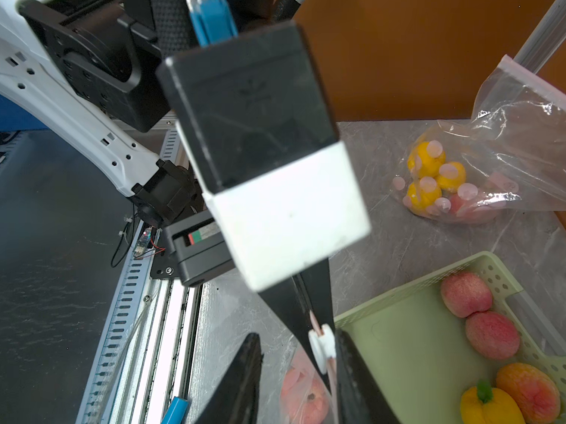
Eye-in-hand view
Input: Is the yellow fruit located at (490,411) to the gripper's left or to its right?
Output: It's right for the yellow fruit located at (490,411).
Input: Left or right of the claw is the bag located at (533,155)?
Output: Going by the photo, right.
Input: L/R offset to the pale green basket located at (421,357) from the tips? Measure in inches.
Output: Roughly 7.4in right for the pale green basket located at (421,357).
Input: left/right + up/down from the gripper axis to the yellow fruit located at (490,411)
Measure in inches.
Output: In the end effector's frame, pointing the fingers straight at the yellow fruit located at (490,411) calls for a shift of 9.3in right and 10.5in down.
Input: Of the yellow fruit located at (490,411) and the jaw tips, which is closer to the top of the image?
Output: The jaw tips are nearer the top of the image than the yellow fruit located at (490,411).
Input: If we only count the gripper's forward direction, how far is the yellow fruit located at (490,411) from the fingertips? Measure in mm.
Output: 109mm along the approach axis.
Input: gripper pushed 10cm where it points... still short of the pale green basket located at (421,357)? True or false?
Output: True
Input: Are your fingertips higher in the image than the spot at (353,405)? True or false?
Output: True.
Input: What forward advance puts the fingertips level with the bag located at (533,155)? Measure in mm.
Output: 277mm.
